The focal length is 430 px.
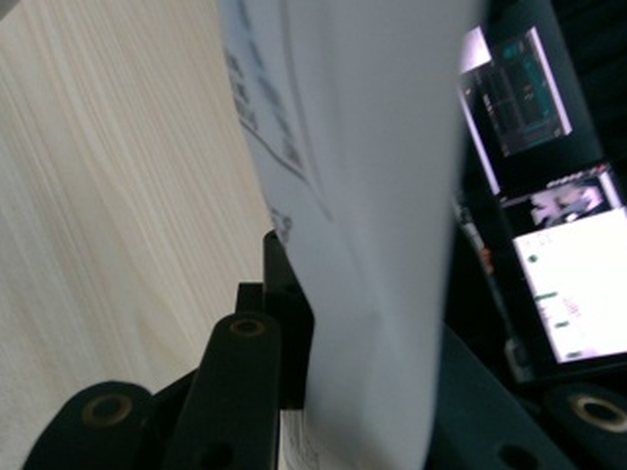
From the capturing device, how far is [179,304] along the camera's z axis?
9.77 inches

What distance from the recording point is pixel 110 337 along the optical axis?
0.194m

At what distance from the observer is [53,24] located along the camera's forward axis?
22.4 centimetres

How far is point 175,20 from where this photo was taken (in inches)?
14.12

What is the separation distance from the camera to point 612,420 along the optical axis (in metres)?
0.062

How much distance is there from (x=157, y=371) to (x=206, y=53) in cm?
30.2

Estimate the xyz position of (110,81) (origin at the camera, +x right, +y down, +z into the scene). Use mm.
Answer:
(-126, -96, 253)

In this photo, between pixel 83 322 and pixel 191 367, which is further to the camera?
pixel 191 367

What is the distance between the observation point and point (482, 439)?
0.182 feet

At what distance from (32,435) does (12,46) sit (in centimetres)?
18.0

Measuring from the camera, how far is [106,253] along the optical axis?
0.209 meters

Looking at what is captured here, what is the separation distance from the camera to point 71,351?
174 millimetres

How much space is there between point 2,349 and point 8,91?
0.391 ft

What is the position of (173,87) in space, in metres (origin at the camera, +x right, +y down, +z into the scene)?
(-0.109, -0.115, 0.321)

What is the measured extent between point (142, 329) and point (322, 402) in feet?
0.557

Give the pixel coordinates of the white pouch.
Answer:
[367, 226]

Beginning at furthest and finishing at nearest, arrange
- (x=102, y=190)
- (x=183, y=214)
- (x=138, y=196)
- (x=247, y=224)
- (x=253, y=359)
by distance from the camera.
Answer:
1. (x=247, y=224)
2. (x=183, y=214)
3. (x=138, y=196)
4. (x=102, y=190)
5. (x=253, y=359)

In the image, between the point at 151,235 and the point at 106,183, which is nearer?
the point at 106,183
